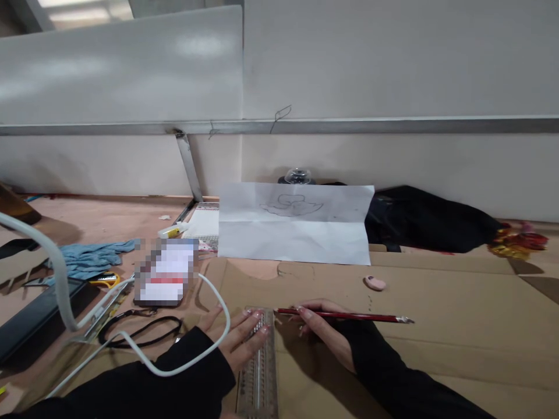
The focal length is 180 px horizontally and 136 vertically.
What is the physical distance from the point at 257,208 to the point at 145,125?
0.357m

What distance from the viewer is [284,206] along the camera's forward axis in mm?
384

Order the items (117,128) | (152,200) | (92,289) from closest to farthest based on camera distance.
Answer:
(92,289) < (117,128) < (152,200)

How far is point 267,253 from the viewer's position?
0.386 meters

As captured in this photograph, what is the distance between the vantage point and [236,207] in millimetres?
363

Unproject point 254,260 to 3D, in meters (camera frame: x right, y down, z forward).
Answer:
(-0.055, 0.139, 0.380)

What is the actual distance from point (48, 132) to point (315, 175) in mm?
703

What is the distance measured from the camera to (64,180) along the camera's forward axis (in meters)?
0.459

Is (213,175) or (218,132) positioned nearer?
(218,132)

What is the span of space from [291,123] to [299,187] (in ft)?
0.574

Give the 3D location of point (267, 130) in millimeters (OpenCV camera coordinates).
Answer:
(-28, -218, 387)

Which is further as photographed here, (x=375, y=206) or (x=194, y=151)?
(x=375, y=206)

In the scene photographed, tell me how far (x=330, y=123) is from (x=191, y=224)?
0.433 m

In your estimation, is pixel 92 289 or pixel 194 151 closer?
pixel 92 289

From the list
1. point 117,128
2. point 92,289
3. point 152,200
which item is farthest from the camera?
point 152,200

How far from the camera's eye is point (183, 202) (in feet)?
1.719

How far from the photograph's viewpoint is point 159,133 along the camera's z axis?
0.365 metres

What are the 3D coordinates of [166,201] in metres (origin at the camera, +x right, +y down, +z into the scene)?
(-0.368, -0.035, 0.527)

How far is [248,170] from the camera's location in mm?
475

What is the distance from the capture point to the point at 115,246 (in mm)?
337

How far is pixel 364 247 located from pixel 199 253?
0.336 m

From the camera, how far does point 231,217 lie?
1.200 ft

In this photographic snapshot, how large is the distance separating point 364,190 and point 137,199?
645 millimetres
